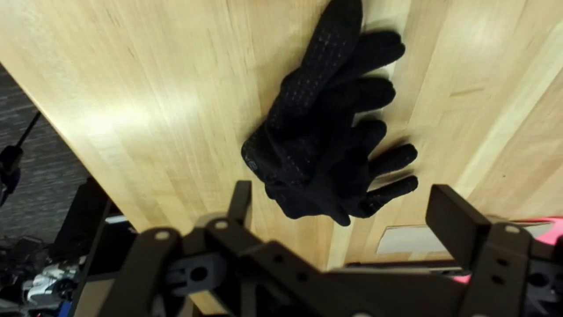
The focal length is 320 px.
### From this vantage point, how far off is pixel (13, 208)? I need it in centimeters.
Roughly 228.9 centimeters

### Estimate the distance from the camera to pixel (118, 64). I need it in centimeters.
Roughly 23.1 centimeters

### How far is pixel (382, 141) from pixel (114, 61)? I need it in centimeters.
Roughly 23.5 centimeters

### For the log: distance between pixel (13, 208) and pixel (118, 64)? I need it in centimeters.
Roughly 275.8 centimeters

